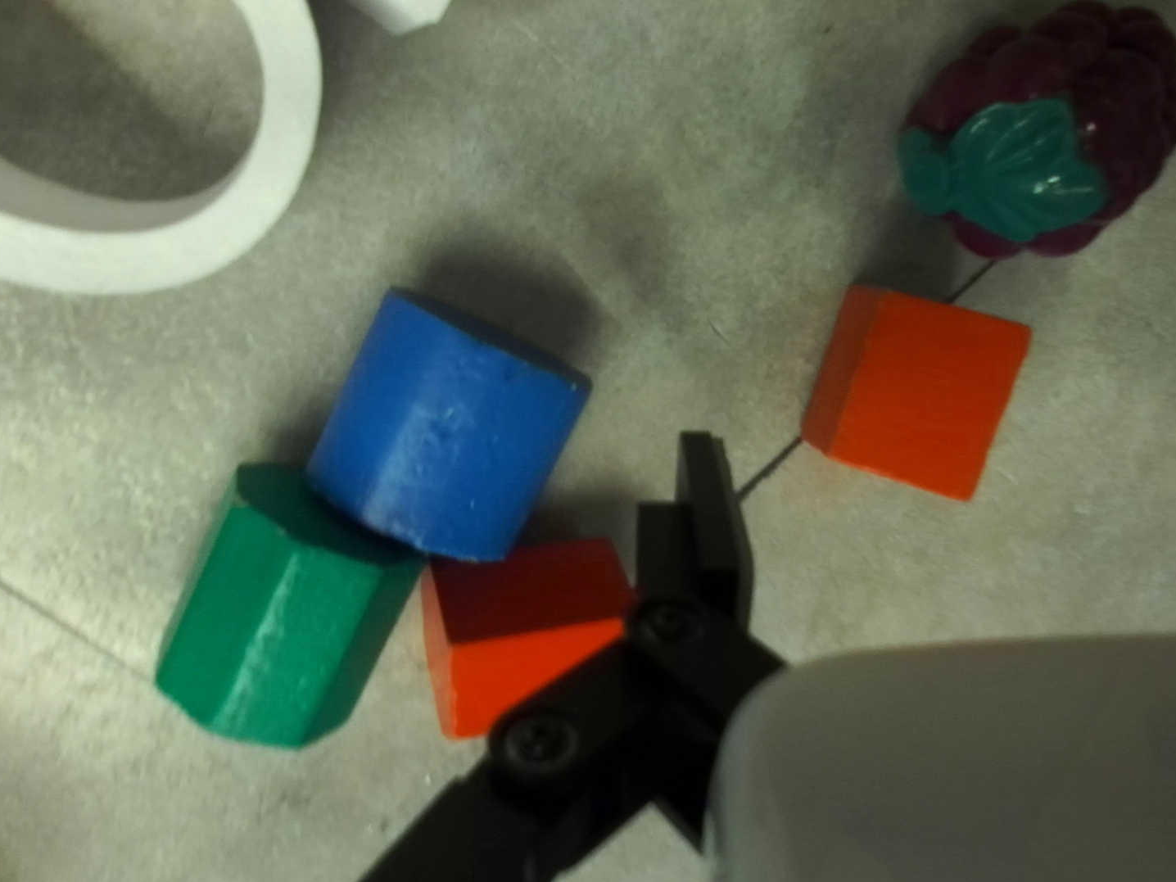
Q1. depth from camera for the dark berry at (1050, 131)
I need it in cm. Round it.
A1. About 16 centimeters from the camera.

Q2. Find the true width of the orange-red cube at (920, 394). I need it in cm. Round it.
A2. It's about 4 centimeters across.

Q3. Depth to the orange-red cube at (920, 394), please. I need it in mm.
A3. Estimated at 187 millimeters.

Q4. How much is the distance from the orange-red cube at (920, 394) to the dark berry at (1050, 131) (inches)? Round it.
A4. Straight line: 2 inches.

